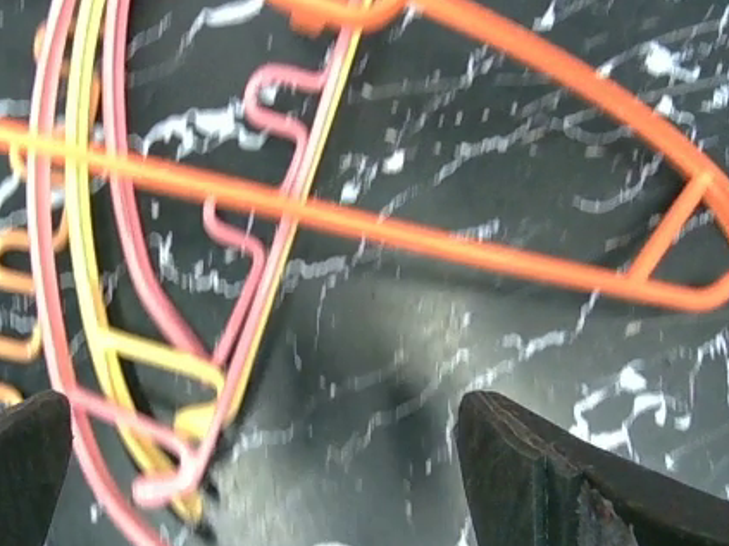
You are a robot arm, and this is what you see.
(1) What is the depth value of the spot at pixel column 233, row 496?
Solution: 26.4 cm
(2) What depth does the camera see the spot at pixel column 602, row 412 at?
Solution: 26.4 cm
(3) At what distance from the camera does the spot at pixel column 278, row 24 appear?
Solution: 29.1 cm
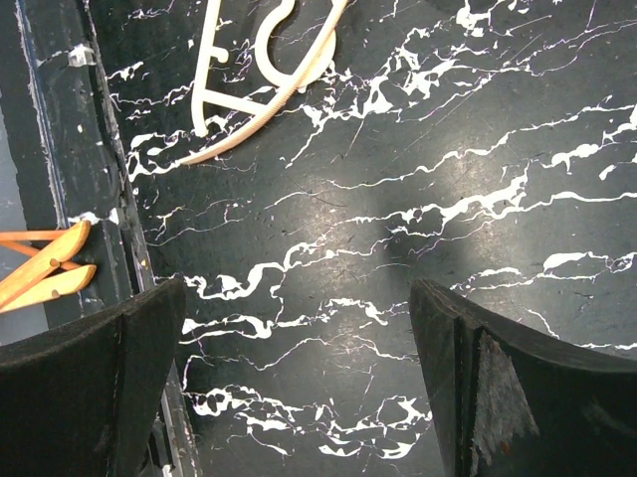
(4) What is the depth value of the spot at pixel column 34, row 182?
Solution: 40.4 cm
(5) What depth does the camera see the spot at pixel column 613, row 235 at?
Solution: 26.0 cm
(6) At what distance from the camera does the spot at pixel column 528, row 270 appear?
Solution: 27.7 cm
